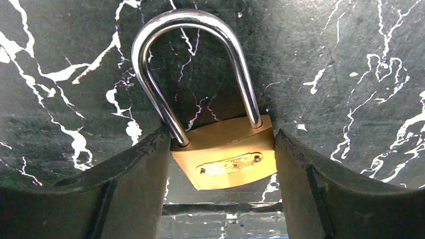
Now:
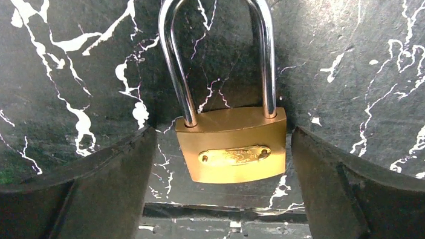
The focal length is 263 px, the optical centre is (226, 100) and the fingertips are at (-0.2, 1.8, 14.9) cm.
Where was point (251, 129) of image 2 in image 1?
[240, 140]
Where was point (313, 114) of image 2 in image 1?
[298, 121]
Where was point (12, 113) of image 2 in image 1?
[8, 137]
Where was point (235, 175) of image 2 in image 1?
[232, 180]
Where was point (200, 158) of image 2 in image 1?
[198, 171]
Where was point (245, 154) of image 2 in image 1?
[239, 162]
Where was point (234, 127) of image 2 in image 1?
[224, 141]
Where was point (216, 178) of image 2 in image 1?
[215, 185]
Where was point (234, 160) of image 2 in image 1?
[230, 168]
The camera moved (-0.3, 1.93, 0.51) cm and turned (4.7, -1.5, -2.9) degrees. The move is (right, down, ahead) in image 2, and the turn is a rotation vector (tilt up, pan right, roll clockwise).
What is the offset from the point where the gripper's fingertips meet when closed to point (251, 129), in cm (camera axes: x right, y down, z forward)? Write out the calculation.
Match in image 1: (240, 140)
Lens distortion: small
With the camera's turn undone = (240, 140) rotated by (-4.7, 1.5, 2.9) degrees = (245, 163)
Shift in y = 163 - 129 = 34 px
Pixels from centre = 163 - 100 = 63 px
Depth = (focal length · move down - pixels from centre · move ahead) / shift = (263 · 1.93 - 63 · 0.51) / 34 = (507.59 - 32.13) / 34 = 475.46 / 34 = 14.0 cm
Right of the camera = (x - centre x) · depth / focal length = (251 - 226) · 14.0 / 263 = 1.3 cm
Down from the camera = (y - centre y) · depth / focal length = (129 - 100) · 14.0 / 263 = 1.5 cm
Offset = (right, down, depth) - fingertips = (1.3, 1.5, 14.0) - (-0.2, 1.8, 14.9) = (1.5, -0.3, -0.9) cm
Would closing now pinch that exact spot? yes
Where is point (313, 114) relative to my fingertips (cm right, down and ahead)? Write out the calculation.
Match in image 1: (298, 121)
Lens distortion: small
With the camera's turn undone = (298, 121) rotated by (-4.7, 1.5, 2.9) degrees = (305, 147)
Shift in y = 147 - 114 = 33 px
Pixels from centre = 147 - 100 = 47 px
Depth = (focal length · move down - pixels from centre · move ahead) / shift = (263 · 1.93 - 47 · 0.51) / 33 = (507.59 - 23.97) / 33 = 483.62 / 33 = 14.7 cm
Right of the camera = (x - centre x) · depth / focal length = (313 - 226) · 14.7 / 263 = 4.9 cm
Down from the camera = (y - centre y) · depth / focal length = (114 - 100) · 14.7 / 263 = 0.8 cm
Offset = (right, down, depth) - fingertips = (4.9, 0.8, 14.7) - (-0.2, 1.8, 14.9) = (5.1, -1.0, -0.2) cm
Would closing now pinch that exact spot? no
